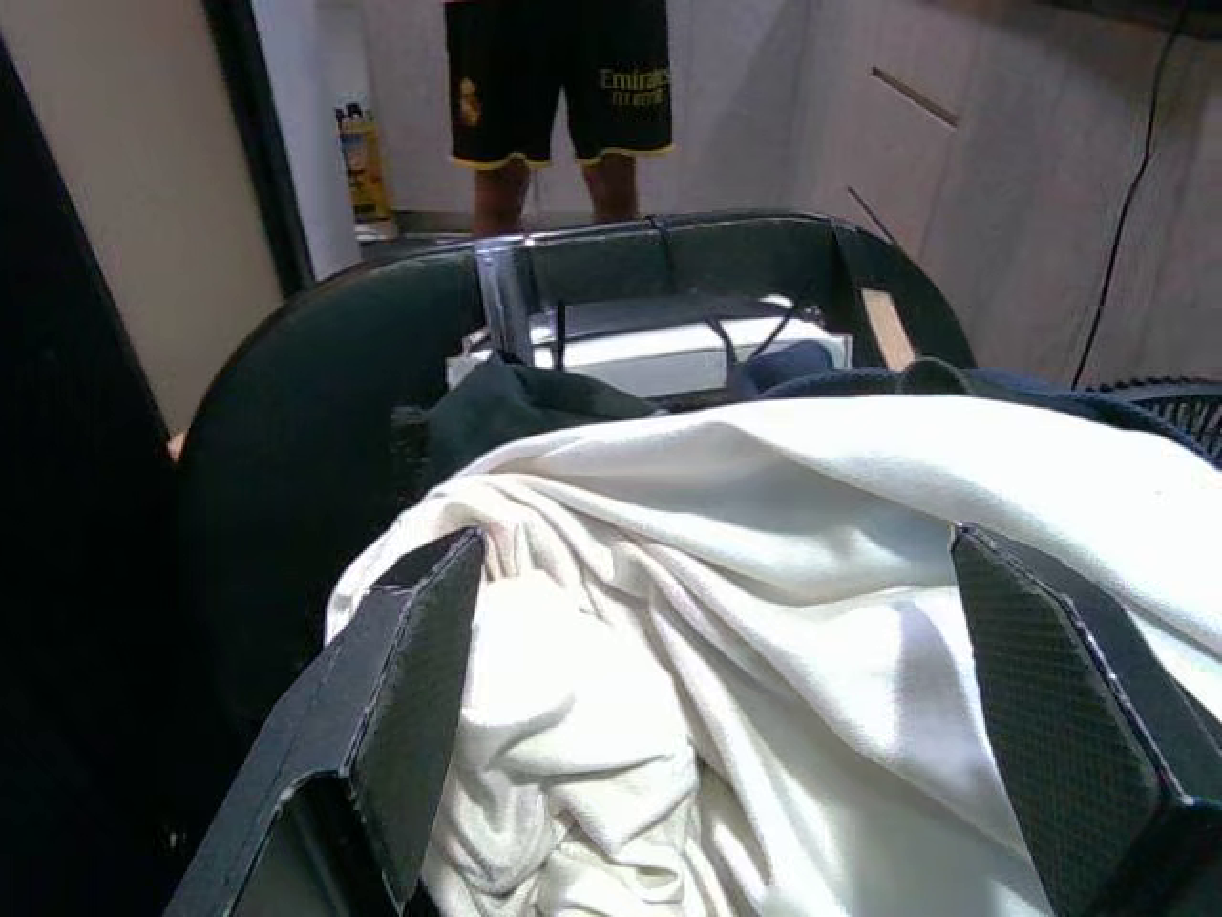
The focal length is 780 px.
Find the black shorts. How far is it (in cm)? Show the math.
Pixel: (489, 85)
Endpoints: (450, 85), (670, 76)
Apparent size = √((670 - 450)² + (85 - 76)²) = 220 px
Physical size ≈ 30.1 cm
Depth = focal length × physical size / apparent size = 780 × 30.1 / 220 = 106.7 cm
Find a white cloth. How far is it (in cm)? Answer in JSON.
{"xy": [722, 705], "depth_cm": 12.7}
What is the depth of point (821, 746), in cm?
12.0
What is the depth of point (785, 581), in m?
0.128
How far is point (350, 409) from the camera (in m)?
0.326
